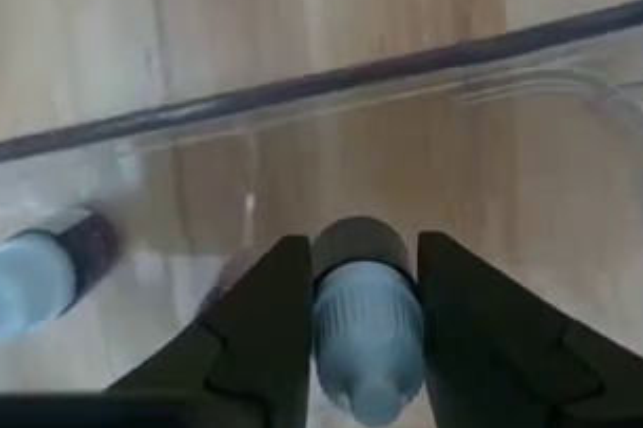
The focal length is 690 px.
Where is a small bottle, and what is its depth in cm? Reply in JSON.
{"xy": [43, 268], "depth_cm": 12.9}
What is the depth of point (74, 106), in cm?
16.0
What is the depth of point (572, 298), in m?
0.158
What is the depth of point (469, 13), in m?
0.151
